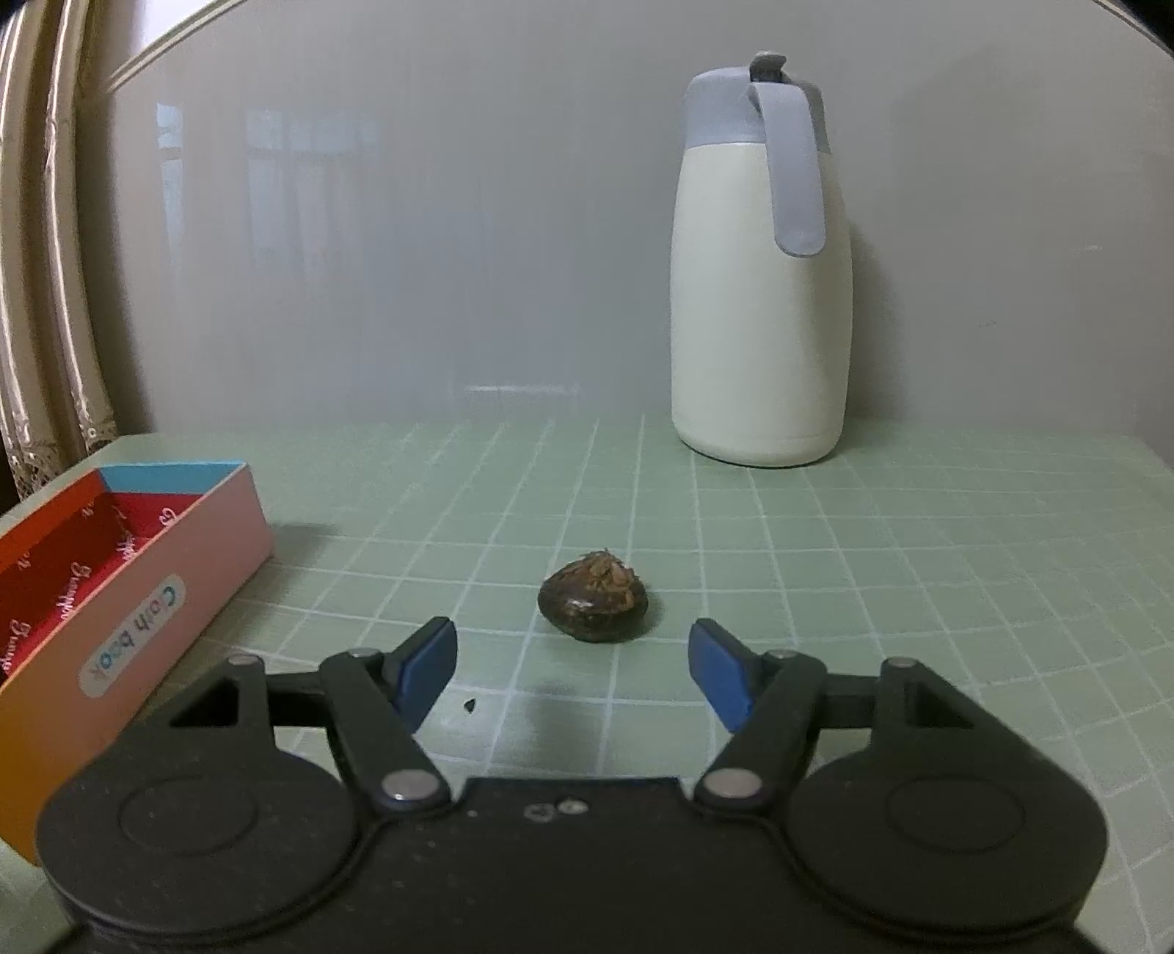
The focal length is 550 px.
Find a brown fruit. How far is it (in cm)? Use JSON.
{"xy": [596, 601], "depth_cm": 20.5}
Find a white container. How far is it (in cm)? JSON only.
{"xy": [760, 286], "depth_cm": 28.9}
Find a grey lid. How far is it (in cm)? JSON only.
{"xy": [719, 107], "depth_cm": 25.9}
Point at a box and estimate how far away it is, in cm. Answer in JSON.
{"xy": [177, 551], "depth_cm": 20.4}
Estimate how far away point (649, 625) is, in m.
0.221
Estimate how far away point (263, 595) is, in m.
0.251
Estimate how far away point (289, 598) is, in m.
0.248
